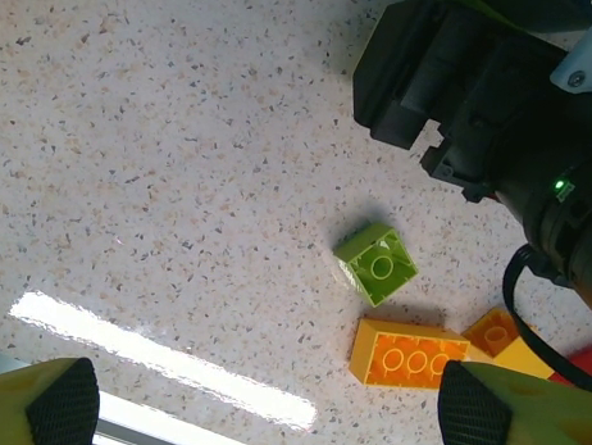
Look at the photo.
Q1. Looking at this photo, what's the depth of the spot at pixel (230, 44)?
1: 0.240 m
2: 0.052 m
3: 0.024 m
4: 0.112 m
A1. 1: 0.240 m

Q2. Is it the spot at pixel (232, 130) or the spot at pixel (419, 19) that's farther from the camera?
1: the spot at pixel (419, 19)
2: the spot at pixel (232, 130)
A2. 2: the spot at pixel (232, 130)

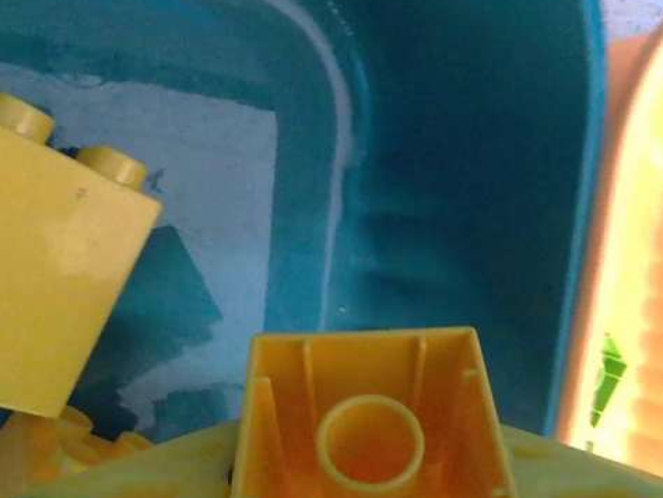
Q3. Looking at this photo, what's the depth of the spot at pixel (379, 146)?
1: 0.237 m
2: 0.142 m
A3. 2: 0.142 m

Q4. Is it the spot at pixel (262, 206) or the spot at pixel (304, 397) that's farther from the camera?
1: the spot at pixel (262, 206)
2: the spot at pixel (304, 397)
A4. 1: the spot at pixel (262, 206)

